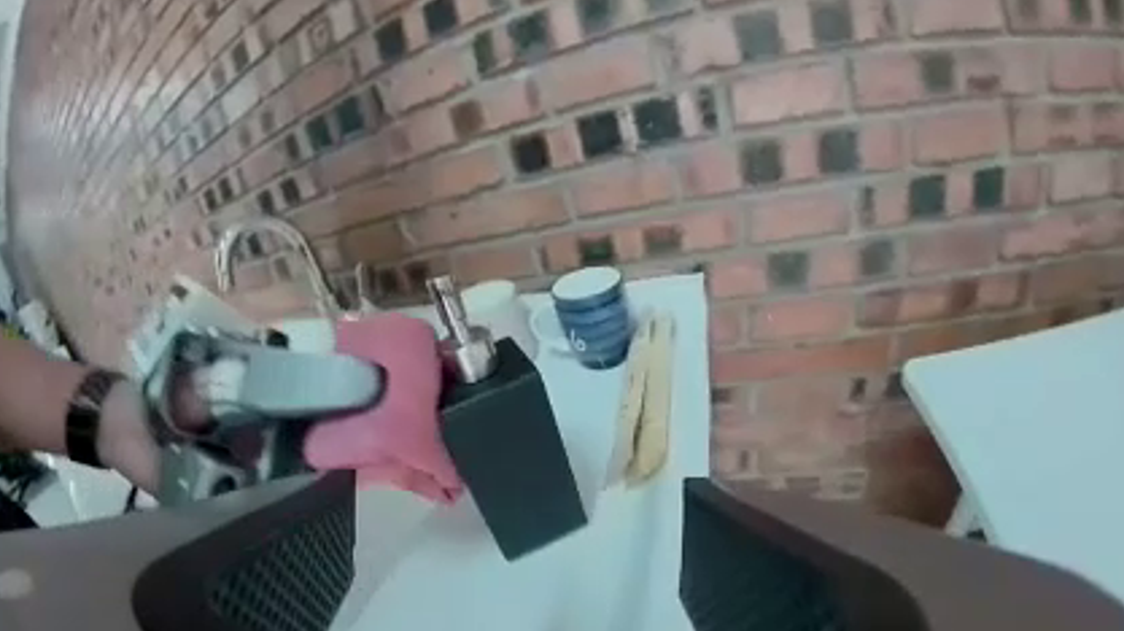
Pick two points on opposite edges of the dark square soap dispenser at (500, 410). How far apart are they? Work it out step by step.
Real span ~ 5.9 cm
Opposite edges: (443, 430), (548, 395)
Apparent span = sqrt((548 - 443)**2 + (430 - 395)**2) = 111 px
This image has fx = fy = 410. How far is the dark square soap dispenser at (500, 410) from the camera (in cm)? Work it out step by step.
Distance = focal length * real span / apparent span = 410 * 5.9 / 111 = 21.8 cm
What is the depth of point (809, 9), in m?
0.286
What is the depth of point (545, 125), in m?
0.432
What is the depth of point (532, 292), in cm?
53.1
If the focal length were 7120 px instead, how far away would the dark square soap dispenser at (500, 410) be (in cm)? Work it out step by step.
Distance = focal length * real span / apparent span = 7120 * 5.9 / 111 = 378.5 cm
